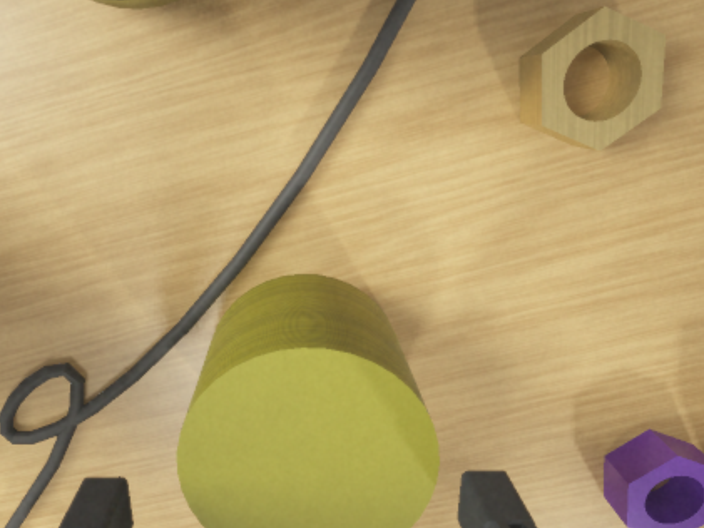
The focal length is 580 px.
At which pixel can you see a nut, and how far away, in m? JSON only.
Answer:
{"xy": [626, 79], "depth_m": 0.141}

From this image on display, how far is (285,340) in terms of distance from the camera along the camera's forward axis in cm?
11.3

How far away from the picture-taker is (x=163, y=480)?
0.552 feet

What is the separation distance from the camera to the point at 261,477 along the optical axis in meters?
0.12

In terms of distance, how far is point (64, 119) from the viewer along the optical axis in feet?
0.45

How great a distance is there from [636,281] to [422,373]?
0.201 ft

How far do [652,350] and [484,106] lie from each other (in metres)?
0.08

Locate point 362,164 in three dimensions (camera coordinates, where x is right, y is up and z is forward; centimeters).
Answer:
(0.2, 2.5, 14.8)

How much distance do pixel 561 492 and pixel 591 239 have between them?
0.260ft

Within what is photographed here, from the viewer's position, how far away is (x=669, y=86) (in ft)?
0.49

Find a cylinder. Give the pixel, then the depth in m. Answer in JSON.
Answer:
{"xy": [306, 428], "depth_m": 0.113}

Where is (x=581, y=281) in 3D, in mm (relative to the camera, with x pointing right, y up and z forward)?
(60, -5, 162)

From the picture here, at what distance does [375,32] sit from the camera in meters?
0.14

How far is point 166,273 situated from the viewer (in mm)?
150

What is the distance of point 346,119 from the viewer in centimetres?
14.2
